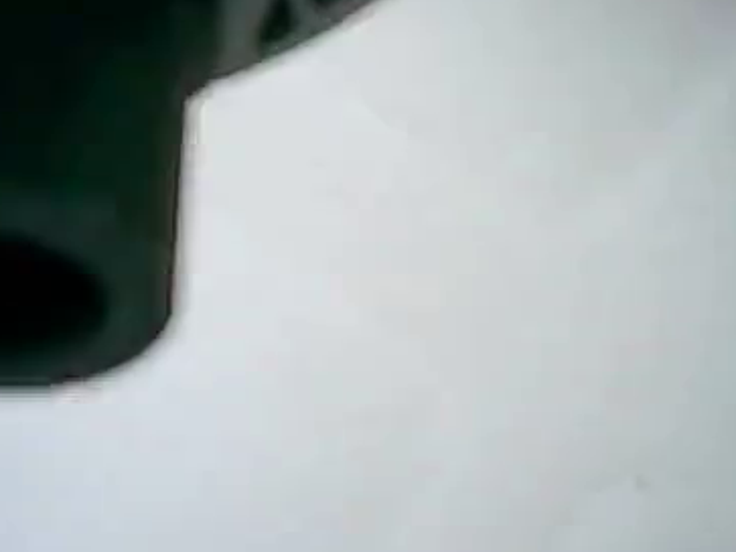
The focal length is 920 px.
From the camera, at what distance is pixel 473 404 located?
25.0 centimetres

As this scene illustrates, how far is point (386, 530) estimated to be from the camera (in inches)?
9.87

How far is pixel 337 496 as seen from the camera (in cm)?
24.8

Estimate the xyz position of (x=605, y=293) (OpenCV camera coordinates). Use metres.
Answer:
(0.064, 0.005, 0.251)

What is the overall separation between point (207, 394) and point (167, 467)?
2.2cm

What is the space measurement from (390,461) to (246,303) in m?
0.058

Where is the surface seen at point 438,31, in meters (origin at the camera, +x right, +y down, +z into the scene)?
(0.018, -0.063, 0.241)

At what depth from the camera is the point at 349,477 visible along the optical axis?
0.248 m

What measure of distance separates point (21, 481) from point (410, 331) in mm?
110

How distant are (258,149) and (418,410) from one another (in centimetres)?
8.1

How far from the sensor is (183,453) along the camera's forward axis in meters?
0.243

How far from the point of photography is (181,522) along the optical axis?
0.244 m

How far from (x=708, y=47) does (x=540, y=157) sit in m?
0.053

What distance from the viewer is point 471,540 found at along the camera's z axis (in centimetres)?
25.3

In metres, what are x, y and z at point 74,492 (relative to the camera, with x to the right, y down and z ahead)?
(-0.078, 0.057, 0.240)

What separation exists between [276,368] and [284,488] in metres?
0.033

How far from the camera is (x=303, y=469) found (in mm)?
247

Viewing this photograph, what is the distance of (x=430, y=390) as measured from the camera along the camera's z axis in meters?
0.248
